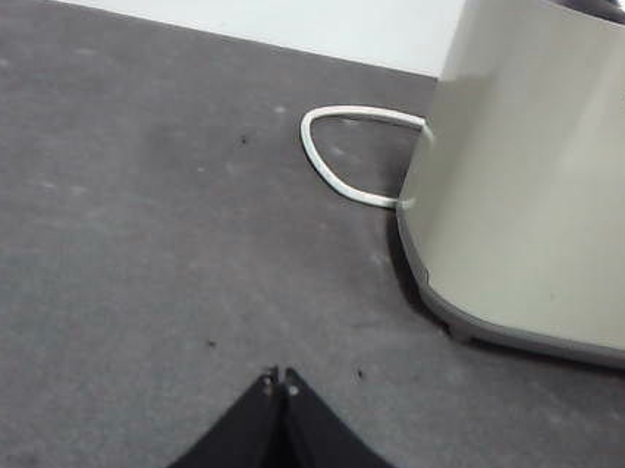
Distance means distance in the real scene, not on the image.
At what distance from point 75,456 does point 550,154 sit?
22.9 cm

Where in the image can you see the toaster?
(575,182)

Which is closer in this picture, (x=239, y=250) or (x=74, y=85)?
(x=239, y=250)

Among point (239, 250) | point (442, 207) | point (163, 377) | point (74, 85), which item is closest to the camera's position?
point (163, 377)

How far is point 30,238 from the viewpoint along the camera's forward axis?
0.35 metres

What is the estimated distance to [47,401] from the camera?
0.27m

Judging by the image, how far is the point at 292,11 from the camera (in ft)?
2.45

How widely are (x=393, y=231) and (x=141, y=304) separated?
0.19 metres

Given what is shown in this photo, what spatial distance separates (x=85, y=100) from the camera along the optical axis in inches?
20.45

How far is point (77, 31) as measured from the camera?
0.66 meters

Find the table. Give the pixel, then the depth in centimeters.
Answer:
[35, 226], 36.4 centimeters

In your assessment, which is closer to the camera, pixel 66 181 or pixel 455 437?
pixel 455 437

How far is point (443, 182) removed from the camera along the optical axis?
1.131 feet

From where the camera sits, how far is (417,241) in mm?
369

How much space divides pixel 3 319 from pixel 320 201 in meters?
0.23

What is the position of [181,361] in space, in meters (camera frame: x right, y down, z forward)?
(-0.060, 0.059, 0.301)

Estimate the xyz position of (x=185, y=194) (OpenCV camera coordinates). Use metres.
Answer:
(-0.082, -0.026, 0.429)

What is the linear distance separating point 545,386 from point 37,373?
0.24 m

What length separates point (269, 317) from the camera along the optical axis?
340mm

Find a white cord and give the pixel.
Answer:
[324,169]
